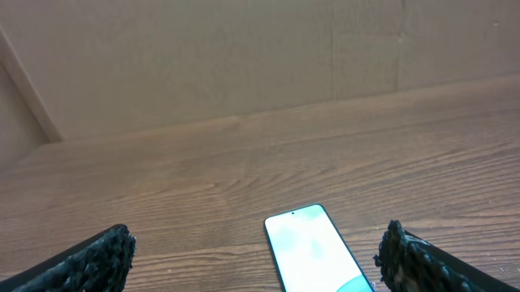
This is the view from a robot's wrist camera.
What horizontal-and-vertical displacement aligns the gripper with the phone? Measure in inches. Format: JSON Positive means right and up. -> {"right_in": 2.2, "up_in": -5.7}
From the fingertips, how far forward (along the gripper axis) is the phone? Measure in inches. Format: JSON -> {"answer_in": 4.1}
